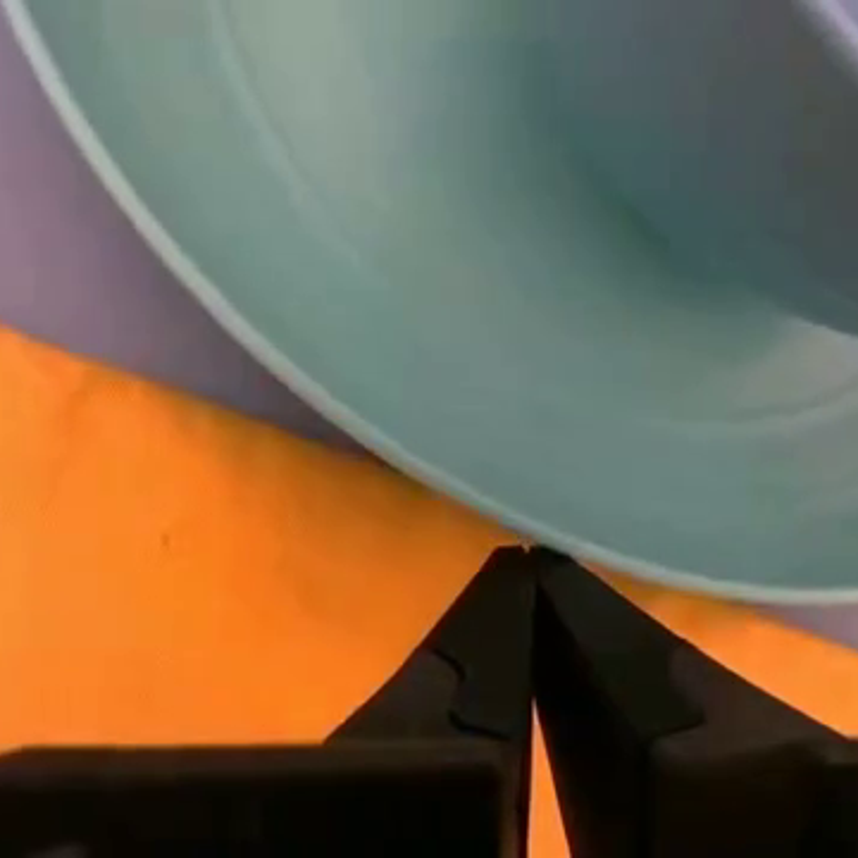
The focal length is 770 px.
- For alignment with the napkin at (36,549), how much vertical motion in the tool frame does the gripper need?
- up 5 mm
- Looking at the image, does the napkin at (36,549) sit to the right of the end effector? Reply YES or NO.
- NO
